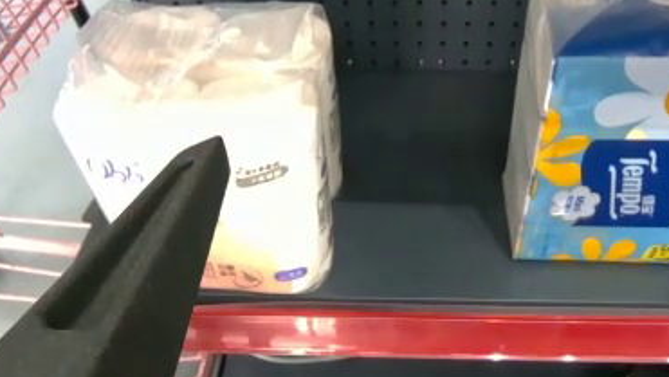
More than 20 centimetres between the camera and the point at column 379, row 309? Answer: yes
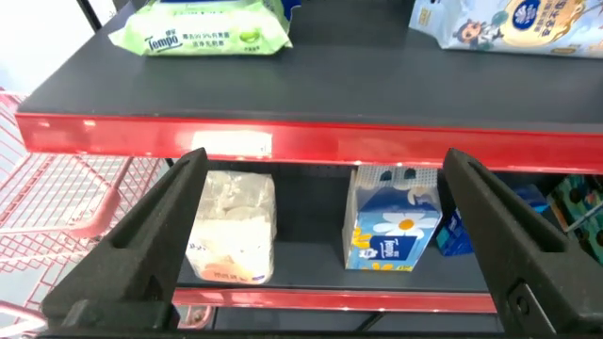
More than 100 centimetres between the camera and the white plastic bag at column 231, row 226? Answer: no
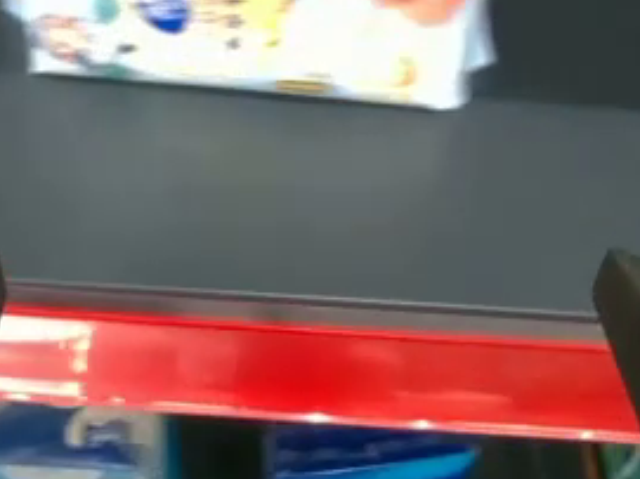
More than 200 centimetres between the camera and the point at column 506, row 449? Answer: no
